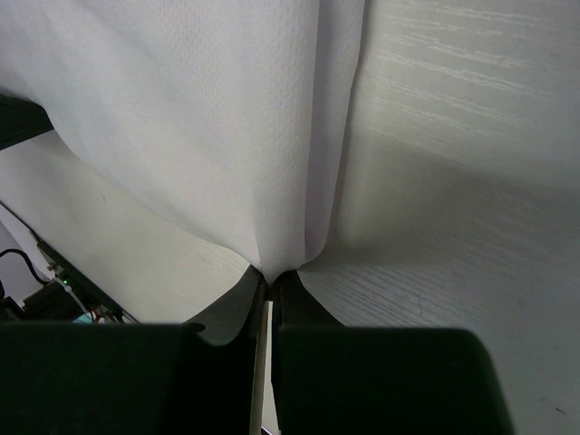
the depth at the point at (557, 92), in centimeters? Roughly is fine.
Approx. 6 cm.
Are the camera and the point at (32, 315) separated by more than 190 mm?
Yes.
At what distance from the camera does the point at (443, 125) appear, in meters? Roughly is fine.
Approx. 0.08 m.
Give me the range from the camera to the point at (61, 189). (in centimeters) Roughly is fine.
Approx. 30 cm.
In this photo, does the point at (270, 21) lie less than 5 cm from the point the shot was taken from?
No.
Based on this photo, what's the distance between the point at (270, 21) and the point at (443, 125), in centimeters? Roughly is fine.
Approx. 5 cm.
